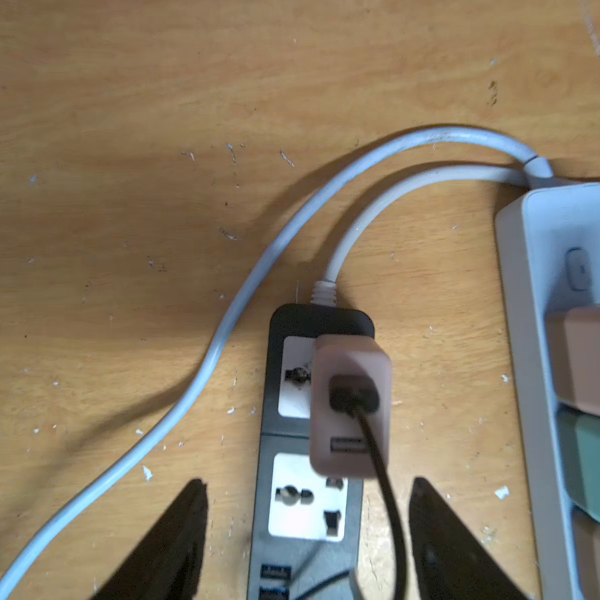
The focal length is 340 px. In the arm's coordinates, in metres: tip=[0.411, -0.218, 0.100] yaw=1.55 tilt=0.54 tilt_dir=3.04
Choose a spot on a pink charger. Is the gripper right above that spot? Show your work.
Pink charger: pixel (349, 462)
Going straight down, the gripper lands at: (295, 434)
Offset right in the image ≈ 0.016 m
Offset up in the image ≈ 0.004 m
Image right, in the arm's axes = (cos(yaw), sin(yaw)) = (cos(1.55), sin(1.55)) = (0.021, 1.000)
Image up, in the arm's axes = (-sin(yaw), cos(yaw)) = (-1.000, 0.021)
Move = offset right * image right + offset up * image up = 0.016 * (0.021, 1.000) + 0.004 * (-1.000, 0.021) = (-0.004, 0.016) m
New position = tip + move = (0.411, -0.218) + (-0.004, 0.016) = (0.407, -0.202) m
Length of the move = sqrt((-0.004)^2 + 0.016^2) = 0.016 m
Lined up (within 0.02 m)? 0.016 < 0.02, so yes
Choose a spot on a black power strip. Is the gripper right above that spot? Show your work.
Black power strip: pixel (307, 550)
Going straight down, the gripper lands at: (295, 434)
Offset right in the image ≈ 0.005 m
Offset up in the image ≈ -0.048 m
Image right, in the arm's axes = (cos(yaw), sin(yaw)) = (cos(1.55), sin(1.55)) = (0.021, 1.000)
Image up, in the arm's axes = (-sin(yaw), cos(yaw)) = (-1.000, 0.021)
Move = offset right * image right + offset up * image up = 0.005 * (0.021, 1.000) + (-0.048) * (-1.000, 0.021) = (0.048, 0.004) m
New position = tip + move = (0.411, -0.218) + (0.048, 0.004) = (0.459, -0.214) m
Length of the move = sqrt(0.048^2 + 0.004^2) = 0.048 m
Lined up (within 0.02 m)? 0.048 >= 0.02, so no
